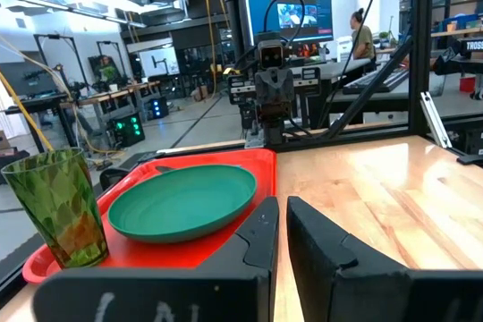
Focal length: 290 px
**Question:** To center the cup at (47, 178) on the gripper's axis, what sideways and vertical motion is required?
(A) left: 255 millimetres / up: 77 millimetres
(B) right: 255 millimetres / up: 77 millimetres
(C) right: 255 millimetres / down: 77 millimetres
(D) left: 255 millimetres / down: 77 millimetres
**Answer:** (D)

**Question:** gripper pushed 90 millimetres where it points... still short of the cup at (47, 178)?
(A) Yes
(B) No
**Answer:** (A)

